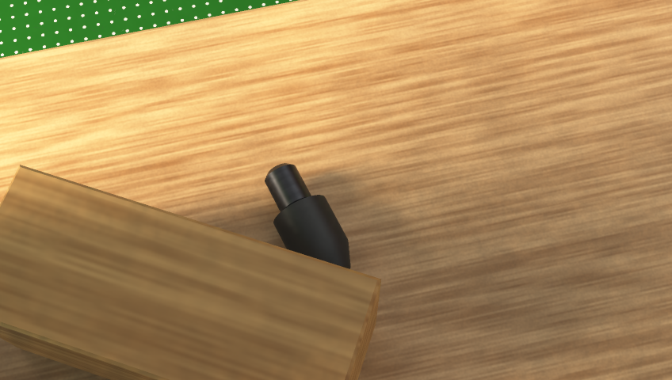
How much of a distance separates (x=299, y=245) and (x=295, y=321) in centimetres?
4.3

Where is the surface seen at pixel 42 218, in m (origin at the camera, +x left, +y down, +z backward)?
(0.069, 0.007, -0.209)

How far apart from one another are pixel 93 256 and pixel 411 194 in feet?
0.316

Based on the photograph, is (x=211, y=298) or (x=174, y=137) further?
(x=174, y=137)

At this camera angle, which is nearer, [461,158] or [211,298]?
[211,298]

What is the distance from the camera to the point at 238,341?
19.8 cm

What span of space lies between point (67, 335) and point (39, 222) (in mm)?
28

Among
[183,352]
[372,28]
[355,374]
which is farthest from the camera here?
[372,28]

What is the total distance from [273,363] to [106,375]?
0.195 feet

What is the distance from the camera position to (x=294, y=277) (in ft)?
0.665

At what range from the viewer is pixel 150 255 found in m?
0.205

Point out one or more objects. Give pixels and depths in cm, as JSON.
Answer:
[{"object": "plug", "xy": [306, 218], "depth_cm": 24.0}]

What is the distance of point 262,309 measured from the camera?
20.0cm

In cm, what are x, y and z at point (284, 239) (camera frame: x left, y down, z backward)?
(1.4, 1.4, -24.4)

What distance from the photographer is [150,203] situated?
260 millimetres

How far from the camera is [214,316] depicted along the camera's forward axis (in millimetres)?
200

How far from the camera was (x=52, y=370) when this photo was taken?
24.3cm

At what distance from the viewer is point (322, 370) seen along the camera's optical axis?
0.640ft
